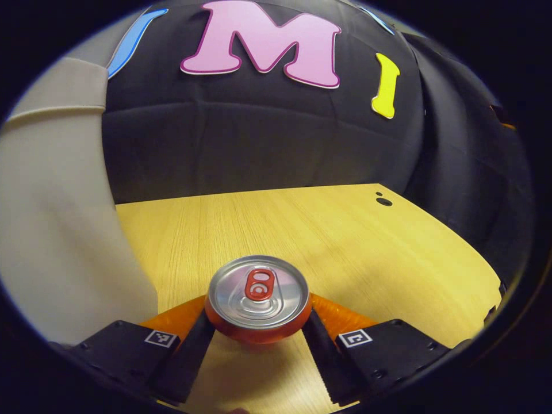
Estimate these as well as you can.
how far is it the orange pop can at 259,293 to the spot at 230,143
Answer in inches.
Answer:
about 14.4in
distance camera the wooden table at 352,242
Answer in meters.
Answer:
about 0.345m
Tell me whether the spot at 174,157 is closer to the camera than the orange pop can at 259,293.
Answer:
no
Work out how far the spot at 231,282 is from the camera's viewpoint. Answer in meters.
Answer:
about 0.099m
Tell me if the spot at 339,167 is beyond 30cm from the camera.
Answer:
yes
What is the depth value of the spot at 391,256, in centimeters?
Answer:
about 31.2cm
